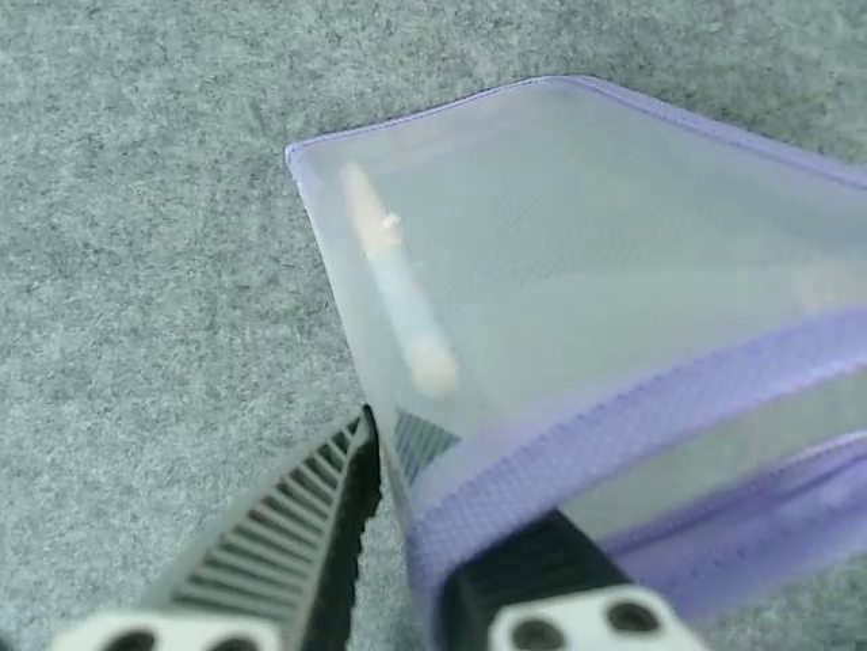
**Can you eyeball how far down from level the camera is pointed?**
88°.

